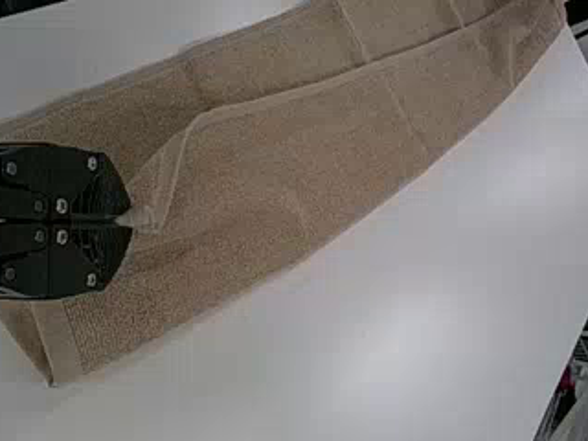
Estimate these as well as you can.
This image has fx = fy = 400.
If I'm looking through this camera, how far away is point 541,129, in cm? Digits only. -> 60.7
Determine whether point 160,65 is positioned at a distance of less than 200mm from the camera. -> No.
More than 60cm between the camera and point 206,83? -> No.
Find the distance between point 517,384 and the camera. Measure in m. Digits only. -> 0.469
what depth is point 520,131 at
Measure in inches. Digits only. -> 22.6
